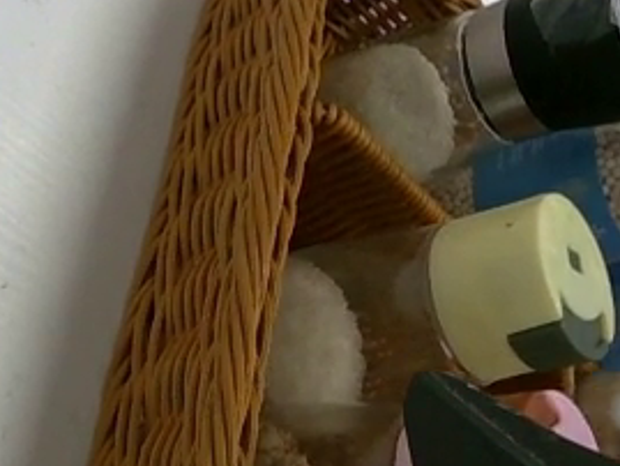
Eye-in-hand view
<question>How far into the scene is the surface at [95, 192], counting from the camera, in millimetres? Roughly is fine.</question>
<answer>281 millimetres</answer>
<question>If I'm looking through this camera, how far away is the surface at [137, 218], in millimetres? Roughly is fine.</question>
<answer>293 millimetres</answer>
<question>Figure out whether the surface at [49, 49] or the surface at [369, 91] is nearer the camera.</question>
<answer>the surface at [49, 49]</answer>
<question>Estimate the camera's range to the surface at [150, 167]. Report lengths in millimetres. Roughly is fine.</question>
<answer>305 millimetres</answer>
